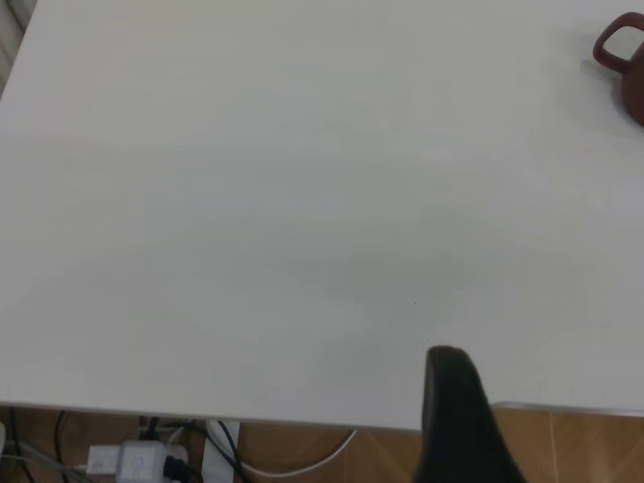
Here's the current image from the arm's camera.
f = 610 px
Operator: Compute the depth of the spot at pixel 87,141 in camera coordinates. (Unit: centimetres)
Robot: Around 55.1 cm.
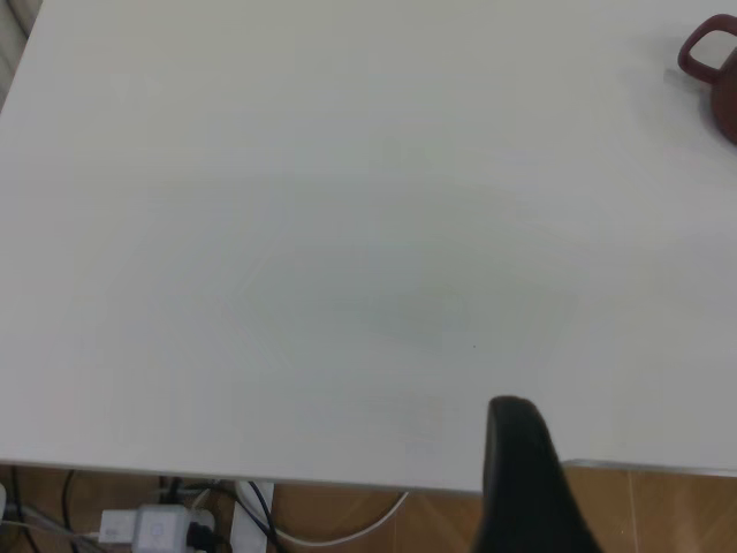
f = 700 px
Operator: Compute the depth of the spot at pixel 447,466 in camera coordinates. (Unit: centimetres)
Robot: Around 45.5 cm.
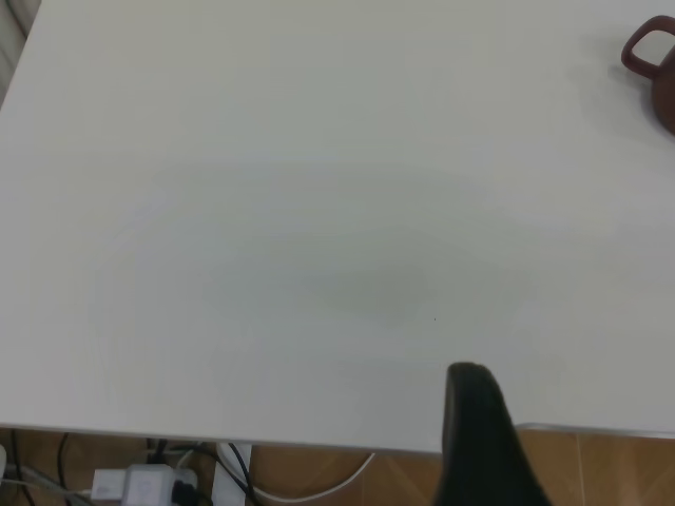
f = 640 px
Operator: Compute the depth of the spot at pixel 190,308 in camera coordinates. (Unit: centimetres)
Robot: Around 49.2 cm.
